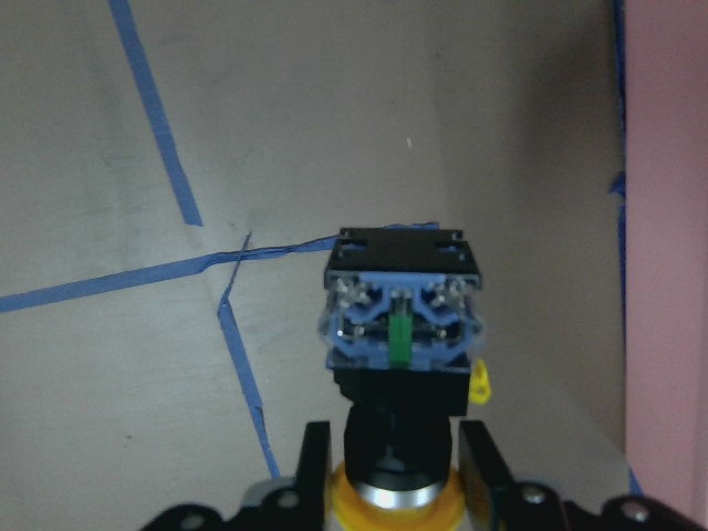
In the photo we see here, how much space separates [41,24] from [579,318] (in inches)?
13.15

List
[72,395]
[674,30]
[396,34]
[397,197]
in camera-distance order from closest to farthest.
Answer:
1. [674,30]
2. [396,34]
3. [397,197]
4. [72,395]

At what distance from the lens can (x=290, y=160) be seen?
0.918 ft

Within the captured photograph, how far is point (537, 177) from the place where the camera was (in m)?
0.276

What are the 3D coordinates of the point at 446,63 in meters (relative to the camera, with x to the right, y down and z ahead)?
(0.046, -0.103, 0.260)

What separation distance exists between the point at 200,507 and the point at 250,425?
23.9cm

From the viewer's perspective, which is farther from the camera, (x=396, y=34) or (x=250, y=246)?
(x=250, y=246)

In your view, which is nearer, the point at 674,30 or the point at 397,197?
the point at 674,30

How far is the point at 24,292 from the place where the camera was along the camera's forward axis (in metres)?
0.314

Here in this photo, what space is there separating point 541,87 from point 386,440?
0.690ft

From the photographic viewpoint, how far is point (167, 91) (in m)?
0.271

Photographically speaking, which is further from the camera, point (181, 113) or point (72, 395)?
point (72, 395)

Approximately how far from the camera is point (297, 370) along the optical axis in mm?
322

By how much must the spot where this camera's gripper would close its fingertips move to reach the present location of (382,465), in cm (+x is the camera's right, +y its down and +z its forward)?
(-0.6, -0.9, -3.5)

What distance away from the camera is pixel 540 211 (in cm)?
28.2

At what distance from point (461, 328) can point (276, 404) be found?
24.4 cm

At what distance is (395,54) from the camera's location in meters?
0.259

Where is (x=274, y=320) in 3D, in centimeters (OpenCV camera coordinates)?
(-4.9, 3.2, 31.2)

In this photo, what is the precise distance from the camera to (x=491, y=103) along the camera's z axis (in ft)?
0.870

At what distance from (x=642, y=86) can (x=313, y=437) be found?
0.218 meters

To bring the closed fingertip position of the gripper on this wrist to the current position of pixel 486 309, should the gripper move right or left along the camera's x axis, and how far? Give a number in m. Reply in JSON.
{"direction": "right", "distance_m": 0.065}

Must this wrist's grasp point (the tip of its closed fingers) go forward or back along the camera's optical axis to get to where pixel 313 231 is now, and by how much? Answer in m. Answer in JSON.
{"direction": "forward", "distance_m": 0.132}

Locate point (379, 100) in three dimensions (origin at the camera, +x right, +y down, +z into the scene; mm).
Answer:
(13, -87, 267)

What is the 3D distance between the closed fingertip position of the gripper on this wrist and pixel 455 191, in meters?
0.162

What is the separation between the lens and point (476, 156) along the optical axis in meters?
0.274

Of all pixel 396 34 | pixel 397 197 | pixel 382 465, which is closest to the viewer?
pixel 382 465

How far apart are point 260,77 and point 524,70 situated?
5.32 inches
